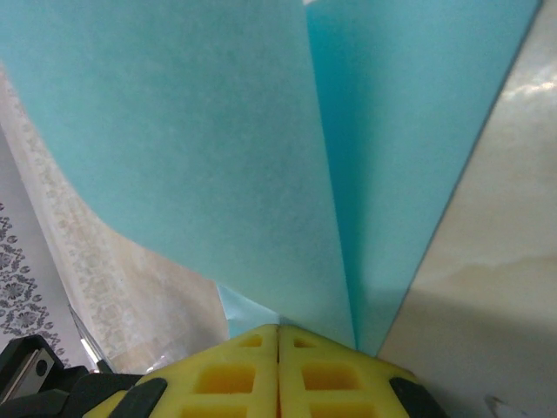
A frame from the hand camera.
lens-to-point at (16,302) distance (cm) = 59.7
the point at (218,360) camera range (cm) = 7.1
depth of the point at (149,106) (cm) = 6.8
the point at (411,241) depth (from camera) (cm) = 5.6
